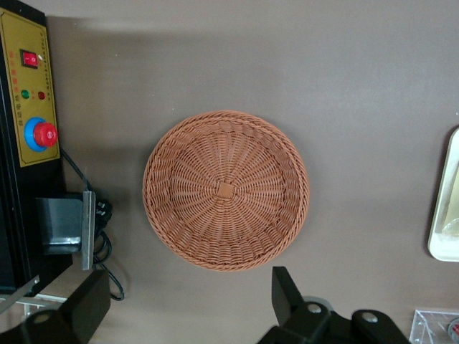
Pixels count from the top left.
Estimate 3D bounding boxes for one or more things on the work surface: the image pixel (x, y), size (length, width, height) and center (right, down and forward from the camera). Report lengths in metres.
- round wicker basket: [224, 190]; [0.283, 0.282, 0.058]; [-0.007, 0.037, 0.515] m

